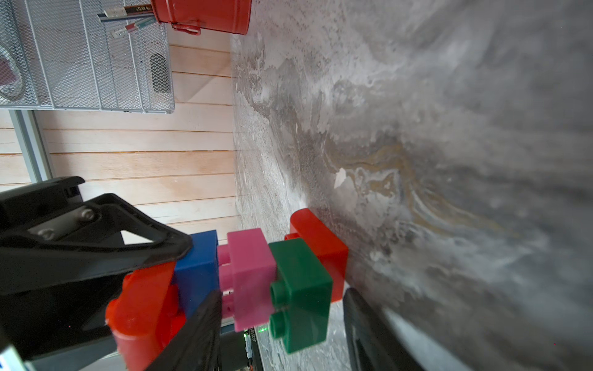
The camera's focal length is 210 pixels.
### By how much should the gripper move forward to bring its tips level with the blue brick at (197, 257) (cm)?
Close to 1.3cm.

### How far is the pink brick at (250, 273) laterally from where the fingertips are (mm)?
About 14mm to the left, I think.

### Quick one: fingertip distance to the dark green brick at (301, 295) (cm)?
2.4cm from the fingertips.

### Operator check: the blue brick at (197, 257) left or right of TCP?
Going by the photo, left.

